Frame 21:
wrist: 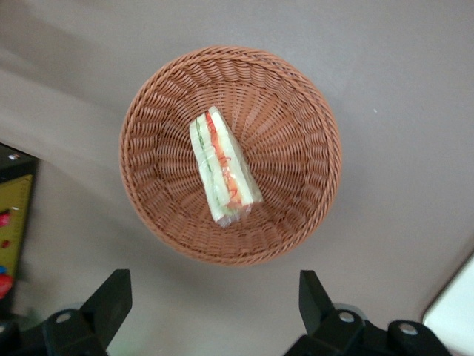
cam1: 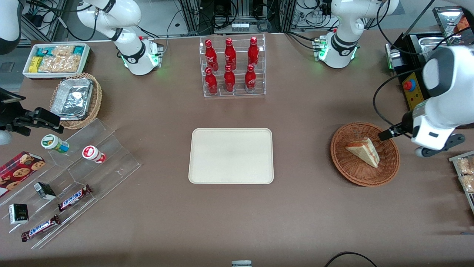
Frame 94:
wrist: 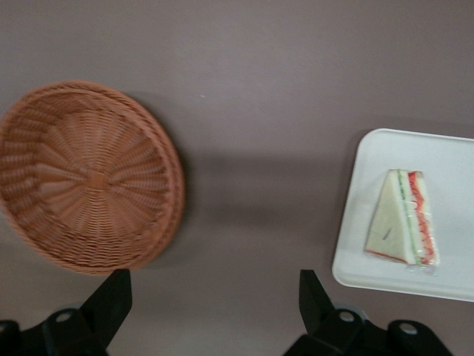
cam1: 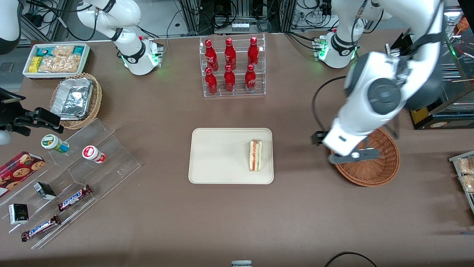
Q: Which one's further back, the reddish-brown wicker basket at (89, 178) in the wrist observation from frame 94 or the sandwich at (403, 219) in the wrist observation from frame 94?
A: reddish-brown wicker basket
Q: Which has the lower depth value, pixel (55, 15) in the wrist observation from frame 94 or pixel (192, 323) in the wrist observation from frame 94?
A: pixel (55, 15) in the wrist observation from frame 94
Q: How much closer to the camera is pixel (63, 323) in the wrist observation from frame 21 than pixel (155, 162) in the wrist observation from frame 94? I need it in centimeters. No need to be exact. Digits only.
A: 35
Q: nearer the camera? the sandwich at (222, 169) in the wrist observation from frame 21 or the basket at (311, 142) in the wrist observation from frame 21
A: sandwich
